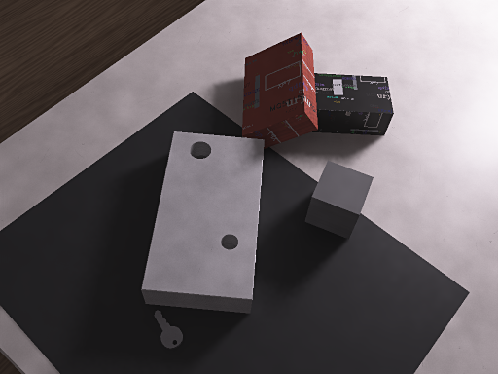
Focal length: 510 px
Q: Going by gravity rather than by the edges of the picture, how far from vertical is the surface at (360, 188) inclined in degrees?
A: 90°
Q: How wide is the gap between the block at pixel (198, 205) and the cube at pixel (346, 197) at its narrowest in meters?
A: 0.048 metres
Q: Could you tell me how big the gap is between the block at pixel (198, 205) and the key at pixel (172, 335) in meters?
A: 0.006 metres
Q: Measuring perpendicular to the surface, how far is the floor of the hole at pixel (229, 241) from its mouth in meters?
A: 0.018 metres
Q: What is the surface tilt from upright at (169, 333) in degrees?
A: 89°
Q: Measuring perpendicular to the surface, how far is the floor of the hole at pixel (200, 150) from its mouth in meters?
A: 0.023 metres
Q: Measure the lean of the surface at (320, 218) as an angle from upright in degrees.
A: 0°
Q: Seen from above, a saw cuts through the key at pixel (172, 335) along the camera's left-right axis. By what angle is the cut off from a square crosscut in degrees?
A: 29°
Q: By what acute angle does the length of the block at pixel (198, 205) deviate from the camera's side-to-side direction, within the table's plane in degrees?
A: 86°
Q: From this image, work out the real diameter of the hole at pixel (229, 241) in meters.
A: 0.016 metres
